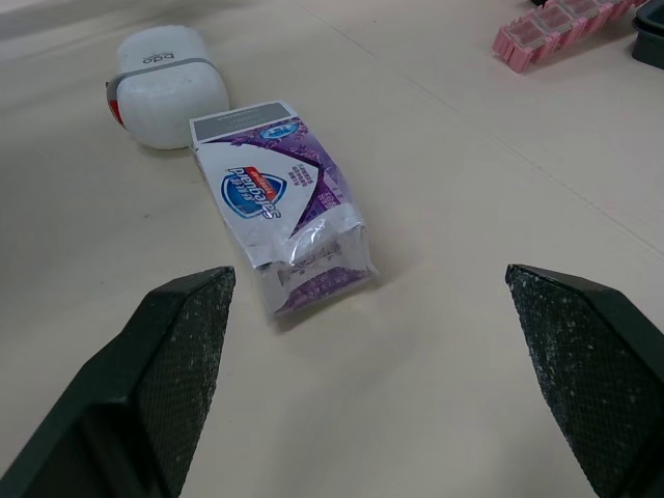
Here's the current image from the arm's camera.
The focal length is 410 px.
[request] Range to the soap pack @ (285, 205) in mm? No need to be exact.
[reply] 180
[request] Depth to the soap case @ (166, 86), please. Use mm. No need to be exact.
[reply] 236
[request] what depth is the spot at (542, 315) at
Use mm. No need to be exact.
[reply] 88
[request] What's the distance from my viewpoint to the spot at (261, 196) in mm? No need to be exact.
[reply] 183
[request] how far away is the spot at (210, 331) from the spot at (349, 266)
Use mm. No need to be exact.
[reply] 99
